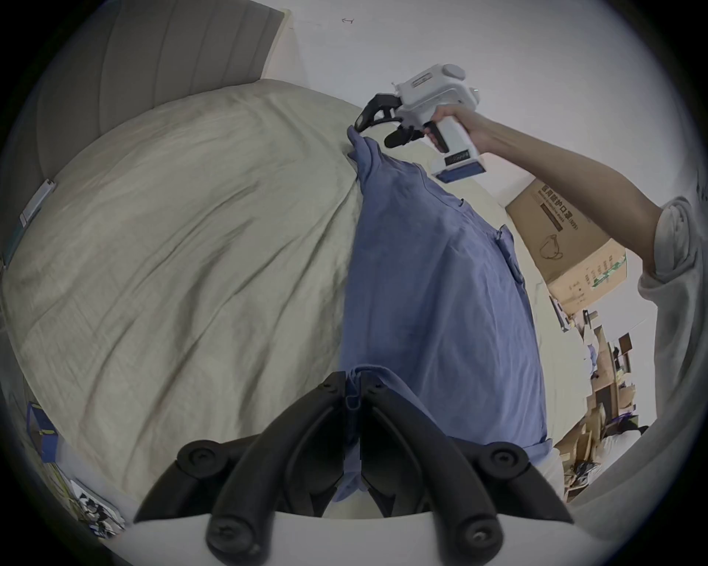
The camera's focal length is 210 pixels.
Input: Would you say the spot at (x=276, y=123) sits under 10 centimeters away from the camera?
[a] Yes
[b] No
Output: [b]
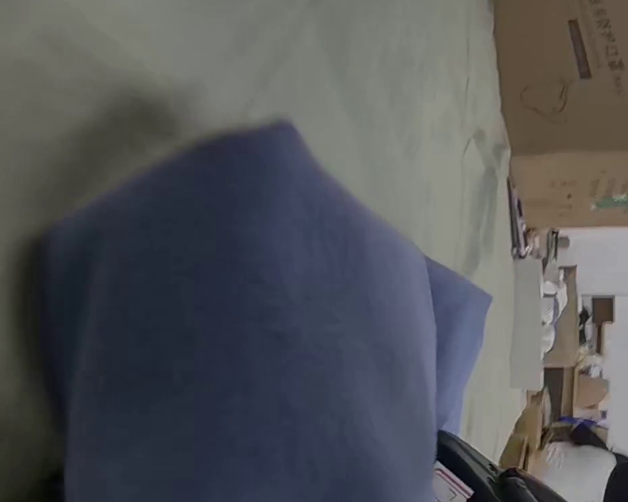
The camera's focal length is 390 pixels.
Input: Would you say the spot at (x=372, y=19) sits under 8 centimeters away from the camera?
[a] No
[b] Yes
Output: [a]
